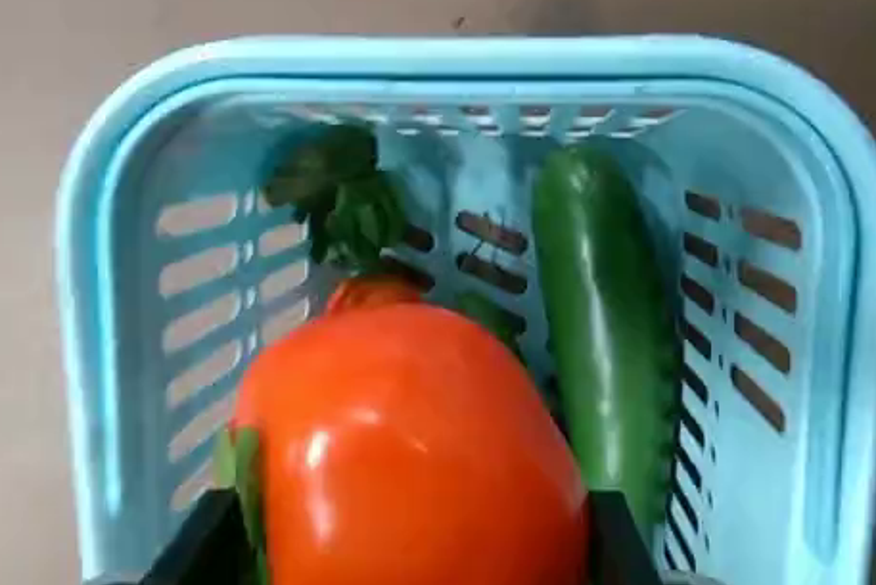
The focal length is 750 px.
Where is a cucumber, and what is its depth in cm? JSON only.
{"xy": [608, 305], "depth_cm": 28.2}
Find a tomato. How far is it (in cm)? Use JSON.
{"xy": [426, 495], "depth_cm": 11.9}
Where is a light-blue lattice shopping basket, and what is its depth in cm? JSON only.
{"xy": [183, 277], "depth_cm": 22.5}
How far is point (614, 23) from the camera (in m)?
0.30
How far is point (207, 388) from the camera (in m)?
0.23
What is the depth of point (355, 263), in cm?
31.2
